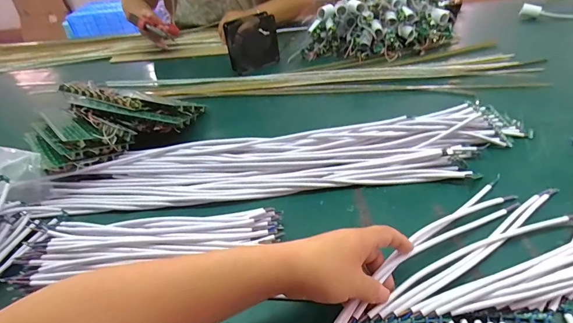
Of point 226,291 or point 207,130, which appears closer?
point 226,291

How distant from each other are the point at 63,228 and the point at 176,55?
29.52 inches

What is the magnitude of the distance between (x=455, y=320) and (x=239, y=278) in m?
0.22

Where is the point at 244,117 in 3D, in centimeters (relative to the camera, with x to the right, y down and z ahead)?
(-8.7, -9.2, 71.7)

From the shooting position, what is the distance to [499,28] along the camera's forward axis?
1.00 metres

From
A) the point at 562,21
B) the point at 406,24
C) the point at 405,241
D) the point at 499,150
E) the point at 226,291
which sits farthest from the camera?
the point at 562,21

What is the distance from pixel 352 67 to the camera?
0.79 meters

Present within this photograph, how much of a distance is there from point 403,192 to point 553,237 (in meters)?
0.17

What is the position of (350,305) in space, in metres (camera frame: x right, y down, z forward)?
(0.063, 0.143, 0.340)

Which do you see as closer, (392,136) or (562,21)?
(392,136)

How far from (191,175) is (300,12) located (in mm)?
806

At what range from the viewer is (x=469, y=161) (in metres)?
0.51

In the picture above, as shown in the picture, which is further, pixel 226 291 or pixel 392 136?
pixel 392 136

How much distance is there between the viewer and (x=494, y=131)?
54.1cm

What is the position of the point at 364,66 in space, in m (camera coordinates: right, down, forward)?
(0.184, -0.224, 0.804)

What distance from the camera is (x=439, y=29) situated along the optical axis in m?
0.85

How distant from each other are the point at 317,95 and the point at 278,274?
516mm

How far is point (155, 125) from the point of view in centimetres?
63.4

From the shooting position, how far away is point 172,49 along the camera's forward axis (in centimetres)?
109.2

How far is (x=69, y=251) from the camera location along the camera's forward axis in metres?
0.42

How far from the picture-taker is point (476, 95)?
65.8 centimetres

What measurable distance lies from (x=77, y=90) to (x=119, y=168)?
0.26m

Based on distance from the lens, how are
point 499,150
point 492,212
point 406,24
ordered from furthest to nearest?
point 406,24 > point 499,150 > point 492,212
